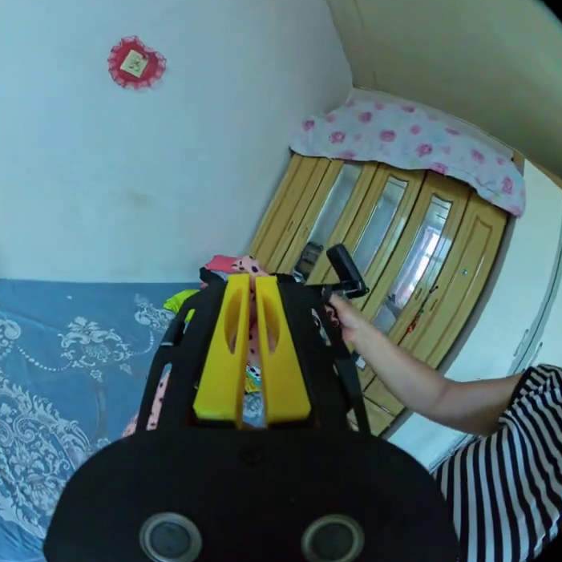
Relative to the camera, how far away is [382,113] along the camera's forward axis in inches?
55.99

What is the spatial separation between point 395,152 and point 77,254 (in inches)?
80.47

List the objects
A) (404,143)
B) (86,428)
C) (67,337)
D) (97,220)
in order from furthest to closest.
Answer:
(404,143), (97,220), (67,337), (86,428)

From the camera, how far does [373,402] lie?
148.0 centimetres

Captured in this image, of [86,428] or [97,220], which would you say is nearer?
[86,428]

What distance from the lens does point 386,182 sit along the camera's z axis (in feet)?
4.881

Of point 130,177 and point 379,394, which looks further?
point 379,394

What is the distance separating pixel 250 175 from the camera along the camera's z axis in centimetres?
153.8

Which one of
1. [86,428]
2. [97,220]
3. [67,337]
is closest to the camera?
[86,428]

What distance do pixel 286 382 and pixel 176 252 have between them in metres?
1.433

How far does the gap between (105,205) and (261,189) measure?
3.923 feet

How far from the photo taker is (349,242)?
5.203 ft

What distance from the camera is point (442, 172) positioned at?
45.95 inches

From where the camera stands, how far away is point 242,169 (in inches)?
56.88

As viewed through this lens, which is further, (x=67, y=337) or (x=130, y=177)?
(x=130, y=177)

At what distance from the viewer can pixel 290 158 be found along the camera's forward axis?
181.4 cm

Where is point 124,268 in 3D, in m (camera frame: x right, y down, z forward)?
(-0.852, -0.074, 1.042)

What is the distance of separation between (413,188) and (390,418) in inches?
65.97

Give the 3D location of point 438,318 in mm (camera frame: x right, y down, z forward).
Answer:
(1082, 248, 1335)

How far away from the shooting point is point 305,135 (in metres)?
1.667

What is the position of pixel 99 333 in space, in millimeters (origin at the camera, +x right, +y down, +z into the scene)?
(-682, 199, 658)

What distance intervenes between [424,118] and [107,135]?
204.2cm

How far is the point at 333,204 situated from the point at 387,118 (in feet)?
2.790
